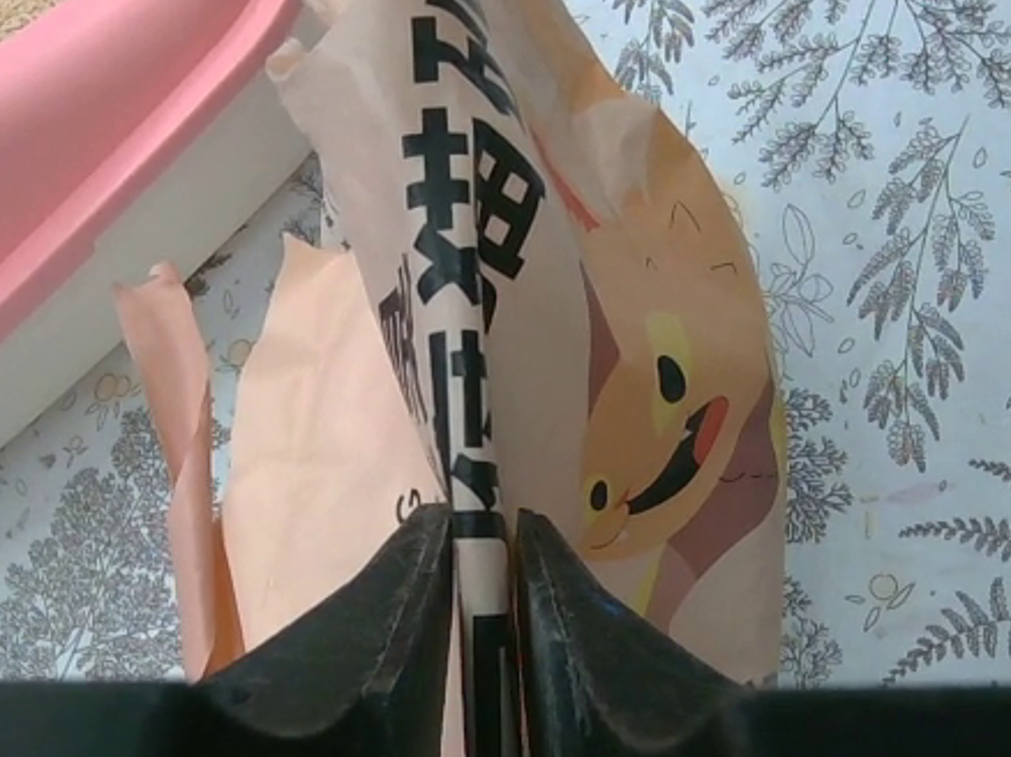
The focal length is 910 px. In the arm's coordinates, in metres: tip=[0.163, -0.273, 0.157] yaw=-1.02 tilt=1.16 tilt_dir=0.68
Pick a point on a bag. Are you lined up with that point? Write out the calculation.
Bag: pixel (538, 321)
Where the gripper would land if lowered straight down: (618, 596)
Gap right in the picture ≈ 0.013 m (measured parallel to the ground, though from here the point appears left of the landing spot)
Gap up in the picture ≈ 0.031 m
Picture right, in the arm's axes = (cos(yaw), sin(yaw)) = (cos(-1.02), sin(-1.02)) = (0.523, -0.852)
Picture up, in the arm's axes = (-sin(yaw), cos(yaw)) = (0.852, 0.523)
Move = gap right × picture right + gap up × picture up = 0.013 × (0.523, -0.852) + 0.031 × (0.852, 0.523) = (0.033, 0.005) m
Target = tip + move = (0.163, -0.273) + (0.033, 0.005) = (0.196, -0.268) m
Length of the move = √(0.033² + 0.005²) = 0.033 m
Lined up (within 0.02 m)? 0.033 ≥ 0.02, so no
